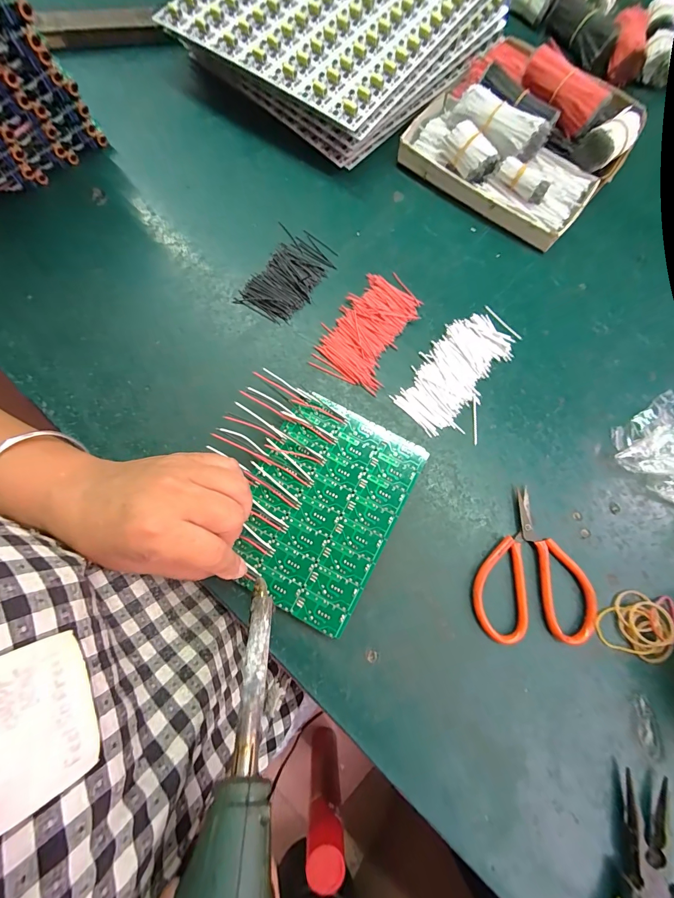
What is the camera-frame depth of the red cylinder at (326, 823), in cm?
66.7
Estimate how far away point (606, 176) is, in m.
0.314
